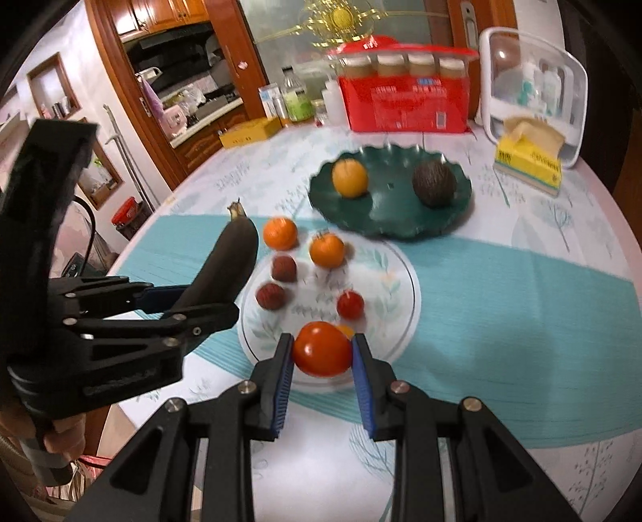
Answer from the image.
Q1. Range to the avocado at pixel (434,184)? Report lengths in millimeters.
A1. 259 mm

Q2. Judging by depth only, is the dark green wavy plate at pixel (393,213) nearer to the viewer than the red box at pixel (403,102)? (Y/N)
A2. Y

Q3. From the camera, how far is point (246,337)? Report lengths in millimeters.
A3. 248 mm

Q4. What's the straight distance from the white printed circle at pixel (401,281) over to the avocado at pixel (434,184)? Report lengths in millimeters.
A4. 129 mm

